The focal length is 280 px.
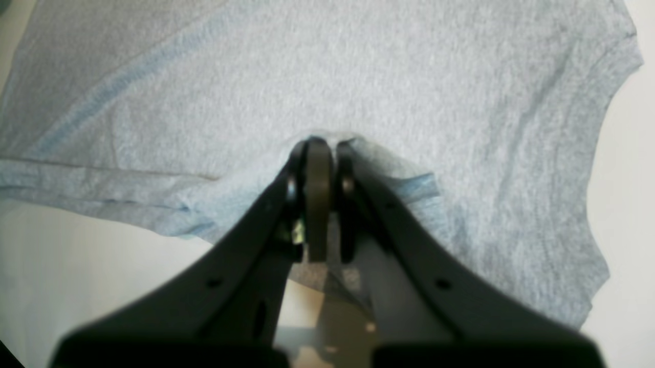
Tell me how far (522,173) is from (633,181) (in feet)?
0.207

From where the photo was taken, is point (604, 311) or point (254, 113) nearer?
point (604, 311)

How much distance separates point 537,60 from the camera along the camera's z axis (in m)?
0.177

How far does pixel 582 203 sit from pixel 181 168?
0.954 ft

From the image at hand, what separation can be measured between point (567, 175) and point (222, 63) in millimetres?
270

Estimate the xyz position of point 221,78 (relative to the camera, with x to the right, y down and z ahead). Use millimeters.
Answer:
(-93, -92, 244)

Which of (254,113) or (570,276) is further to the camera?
(254,113)

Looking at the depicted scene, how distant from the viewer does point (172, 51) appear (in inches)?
10.07

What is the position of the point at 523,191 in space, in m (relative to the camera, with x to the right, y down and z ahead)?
(0.118, 0.005, 0.168)

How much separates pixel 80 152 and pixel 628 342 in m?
0.443

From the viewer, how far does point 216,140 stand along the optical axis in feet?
0.782

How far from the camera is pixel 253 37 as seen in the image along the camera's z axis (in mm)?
242

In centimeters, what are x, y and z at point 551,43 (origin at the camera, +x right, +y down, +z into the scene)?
(14.2, -9.0, 17.7)

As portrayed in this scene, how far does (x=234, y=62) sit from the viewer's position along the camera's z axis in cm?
24.3

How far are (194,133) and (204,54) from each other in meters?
0.074

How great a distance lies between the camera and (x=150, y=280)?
236mm

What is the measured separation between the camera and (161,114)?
255 millimetres

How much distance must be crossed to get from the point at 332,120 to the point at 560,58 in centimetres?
15.1

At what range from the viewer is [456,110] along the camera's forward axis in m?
0.183

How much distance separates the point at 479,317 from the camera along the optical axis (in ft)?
0.165
